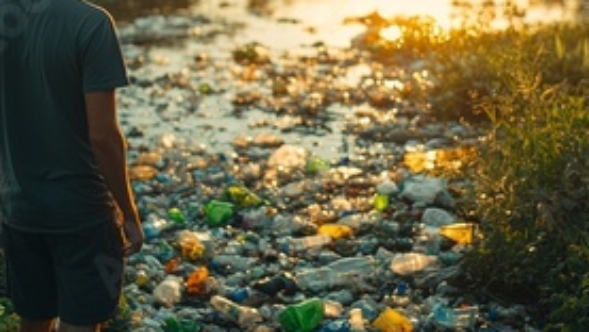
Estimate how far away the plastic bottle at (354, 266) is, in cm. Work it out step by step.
Endpoints: (326, 266), (377, 266)
Physical span ≈ 23.2 cm
Apparent span = 377 − 326 = 51 px
Focal length ≈ 890 px
Distance from the camera = focal length × physical span ÷ apparent span = 890 × 23.2 ÷ 51 = 404.9 cm
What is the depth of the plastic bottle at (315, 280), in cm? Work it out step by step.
Endpoints: (295, 280), (334, 278)
Physical span ≈ 17.3 cm
Apparent span = √((334 − 295)² + (280 − 278)²) = 39 px
Distance from the camera = focal length × physical span ÷ apparent span = 890 × 17.3 ÷ 39 = 394.8 cm
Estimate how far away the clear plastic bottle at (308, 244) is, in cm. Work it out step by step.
Endpoints: (279, 245), (331, 241)
Physical span ≈ 25.4 cm
Apparent span = √((331 − 279)² + (245 − 241)²) = 52 px
Distance from the camera = focal length × physical span ÷ apparent span = 890 × 25.4 ÷ 52 = 434.7 cm
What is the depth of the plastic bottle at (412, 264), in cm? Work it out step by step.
Endpoints: (389, 264), (436, 264)
Physical span ≈ 21.8 cm
Apparent span = 436 − 389 = 47 px
Distance from the camera = focal length × physical span ÷ apparent span = 890 × 21.8 ÷ 47 = 412.8 cm
